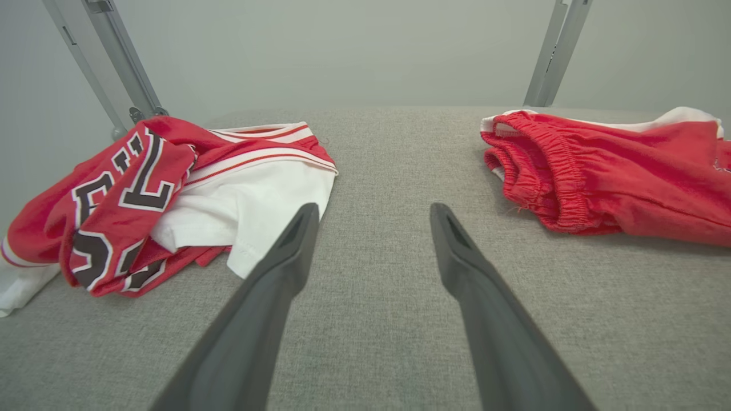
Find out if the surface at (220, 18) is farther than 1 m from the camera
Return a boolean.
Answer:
false
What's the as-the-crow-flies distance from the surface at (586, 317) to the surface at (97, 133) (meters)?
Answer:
roughly 0.869 m
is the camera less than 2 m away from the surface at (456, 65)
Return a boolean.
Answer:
true
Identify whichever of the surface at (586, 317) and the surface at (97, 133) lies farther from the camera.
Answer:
the surface at (97, 133)
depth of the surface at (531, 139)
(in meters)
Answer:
roughly 0.214 m
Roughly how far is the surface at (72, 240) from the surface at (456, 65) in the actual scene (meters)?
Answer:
roughly 0.710 m
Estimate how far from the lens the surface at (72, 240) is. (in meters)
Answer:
roughly 0.161 m
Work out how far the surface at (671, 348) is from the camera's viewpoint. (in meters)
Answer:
roughly 0.143 m
